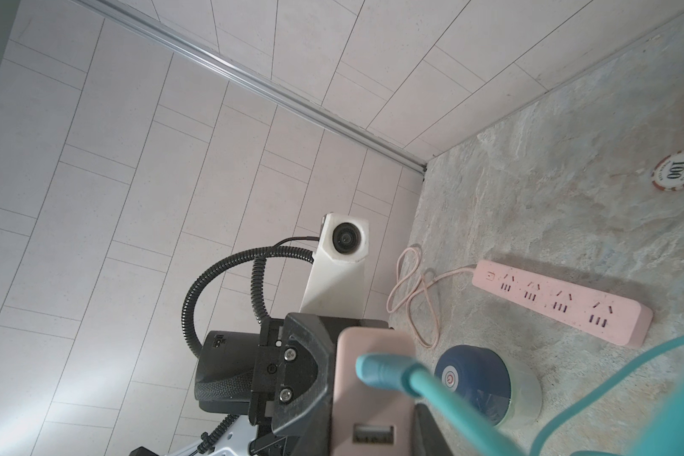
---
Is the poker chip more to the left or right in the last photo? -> right
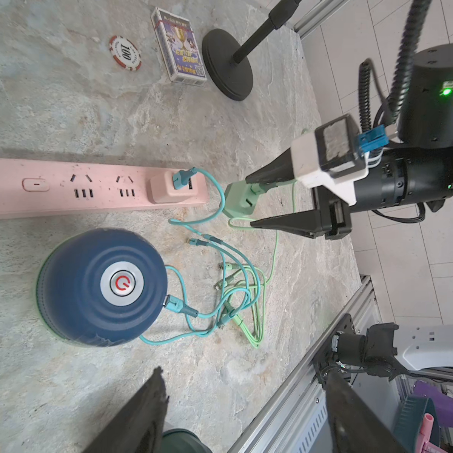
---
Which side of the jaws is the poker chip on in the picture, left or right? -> left
